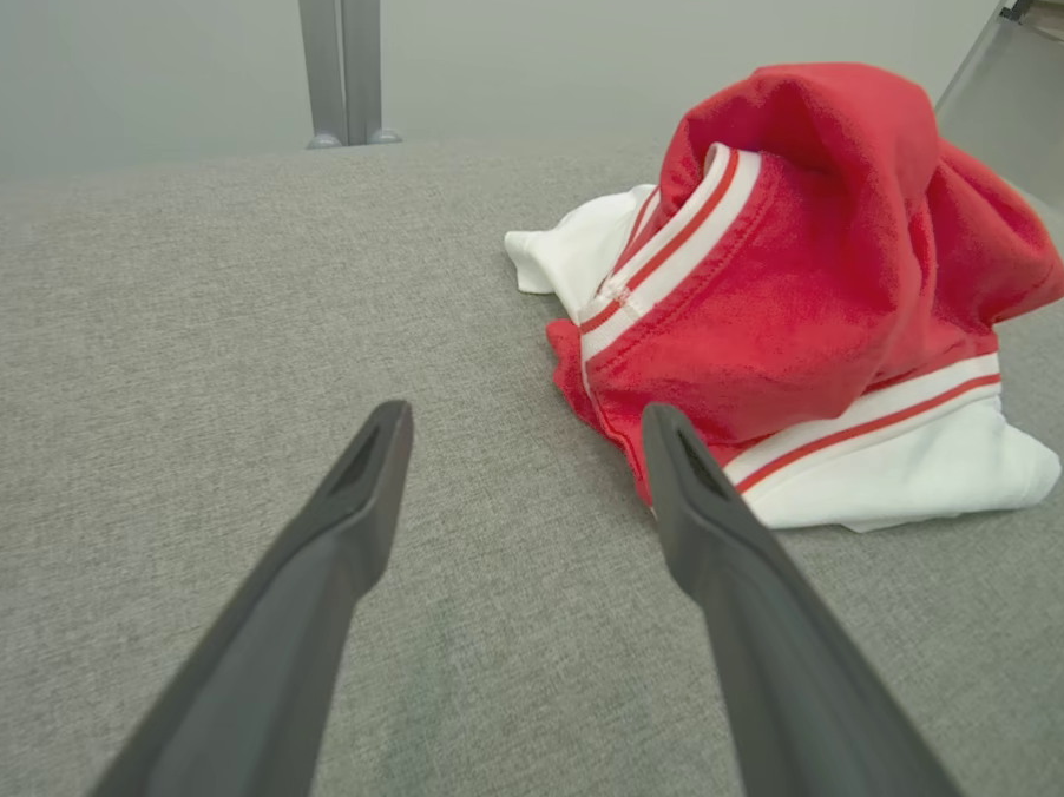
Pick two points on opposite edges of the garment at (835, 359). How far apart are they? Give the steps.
Real size ≈ 16.1 cm
Endpoints: (678, 127), (942, 516)
Size in the image = √((942 - 678)² + (516 - 127)²) = 470 px
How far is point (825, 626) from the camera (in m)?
0.064
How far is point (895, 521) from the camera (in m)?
0.198
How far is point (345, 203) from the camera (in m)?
0.294
